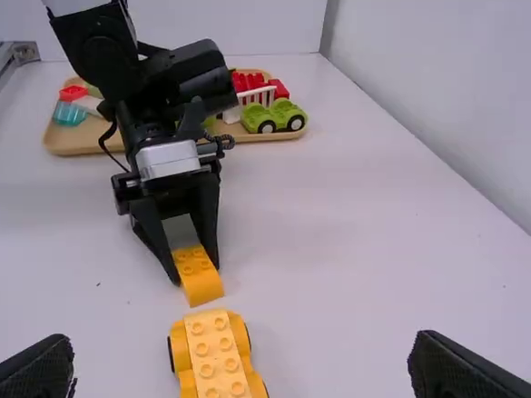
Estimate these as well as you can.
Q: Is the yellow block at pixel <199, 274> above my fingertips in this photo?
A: yes
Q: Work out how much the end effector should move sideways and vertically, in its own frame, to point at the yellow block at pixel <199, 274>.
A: left: 3.9 cm; down: 10.6 cm
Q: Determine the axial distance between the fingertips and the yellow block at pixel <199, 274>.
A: 19.2 cm
